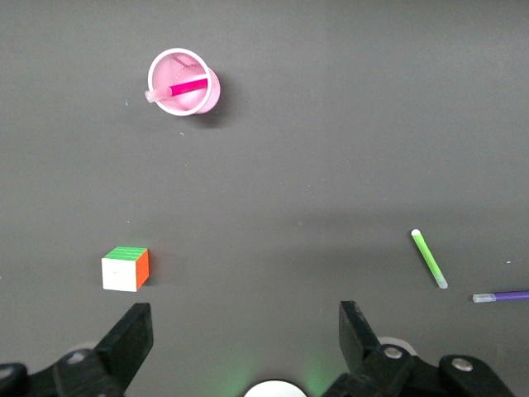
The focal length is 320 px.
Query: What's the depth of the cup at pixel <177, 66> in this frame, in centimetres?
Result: 51.1 centimetres
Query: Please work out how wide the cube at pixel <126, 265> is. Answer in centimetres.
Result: 8.0 centimetres
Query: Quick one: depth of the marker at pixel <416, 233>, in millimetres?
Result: 585 millimetres
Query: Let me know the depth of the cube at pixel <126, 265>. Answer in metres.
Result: 0.563 metres
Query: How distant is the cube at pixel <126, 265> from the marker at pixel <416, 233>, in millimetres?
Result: 525 millimetres
